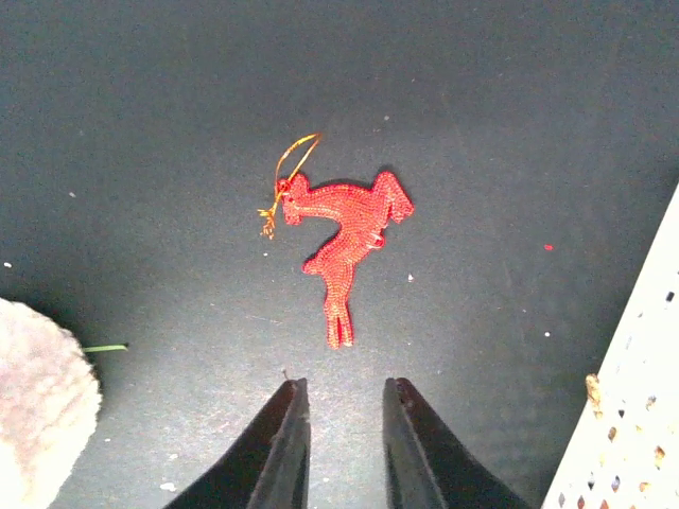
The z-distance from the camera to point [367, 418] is 7 in.
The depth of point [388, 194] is 6 in.
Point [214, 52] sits 6 in from the camera.
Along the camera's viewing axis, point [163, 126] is 6 in out.
